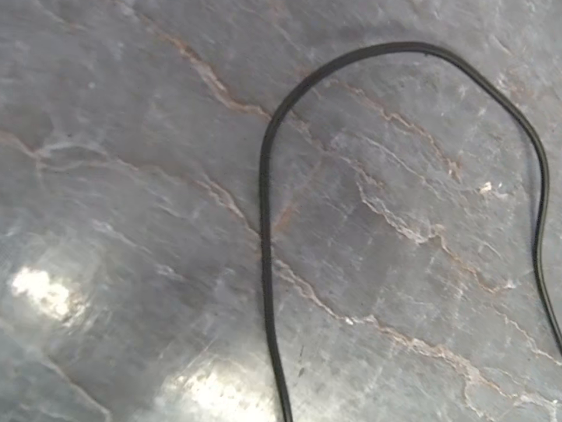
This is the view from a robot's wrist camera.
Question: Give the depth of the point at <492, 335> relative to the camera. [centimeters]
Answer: roughly 16.4 cm

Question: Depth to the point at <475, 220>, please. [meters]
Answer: roughly 0.157 m

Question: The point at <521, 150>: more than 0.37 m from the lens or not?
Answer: nope

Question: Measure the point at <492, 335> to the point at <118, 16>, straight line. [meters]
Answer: roughly 0.181 m

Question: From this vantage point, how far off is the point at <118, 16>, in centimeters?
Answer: roughly 12.7 cm

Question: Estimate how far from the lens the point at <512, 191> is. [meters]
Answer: roughly 0.160 m

